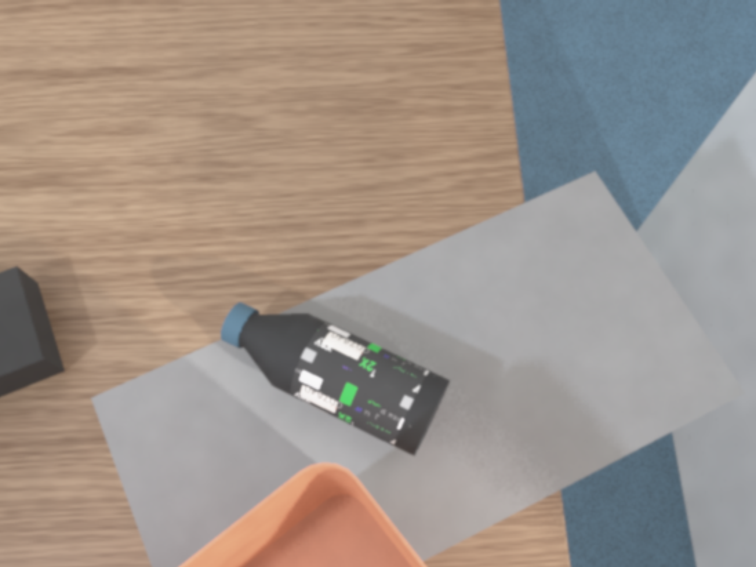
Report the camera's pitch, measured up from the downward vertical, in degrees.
23°

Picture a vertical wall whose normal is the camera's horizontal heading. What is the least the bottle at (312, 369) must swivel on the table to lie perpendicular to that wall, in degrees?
62°

